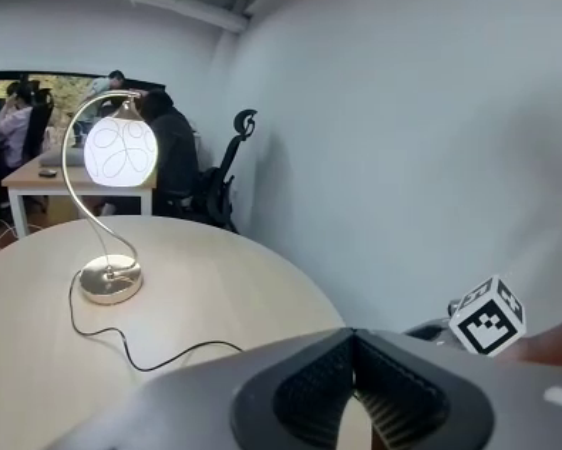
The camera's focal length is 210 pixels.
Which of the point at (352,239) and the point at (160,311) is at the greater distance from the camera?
The point at (352,239).

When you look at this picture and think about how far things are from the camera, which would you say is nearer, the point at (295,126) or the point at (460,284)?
The point at (460,284).

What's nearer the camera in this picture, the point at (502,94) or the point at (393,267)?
The point at (502,94).

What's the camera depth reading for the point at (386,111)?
27.5 inches.

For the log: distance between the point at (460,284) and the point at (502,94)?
23.3 inches.

